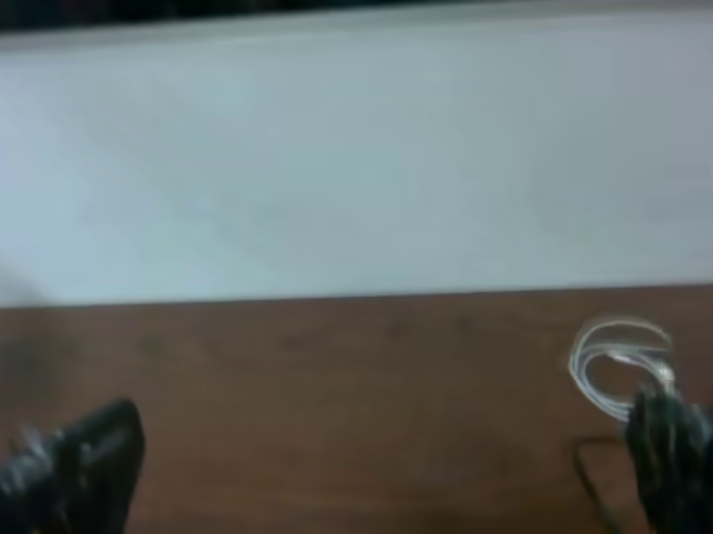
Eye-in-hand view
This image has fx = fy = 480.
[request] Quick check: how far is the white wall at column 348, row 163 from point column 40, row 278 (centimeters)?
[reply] around 50.9 cm
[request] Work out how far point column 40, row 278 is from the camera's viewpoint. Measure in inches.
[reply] around 29.5 in
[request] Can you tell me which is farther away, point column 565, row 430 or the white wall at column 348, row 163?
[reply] the white wall at column 348, row 163
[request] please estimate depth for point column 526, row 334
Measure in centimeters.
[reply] around 61.1 cm
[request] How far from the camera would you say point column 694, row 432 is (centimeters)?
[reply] around 7.5 cm
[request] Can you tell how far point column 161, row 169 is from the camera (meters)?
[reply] around 0.650 m
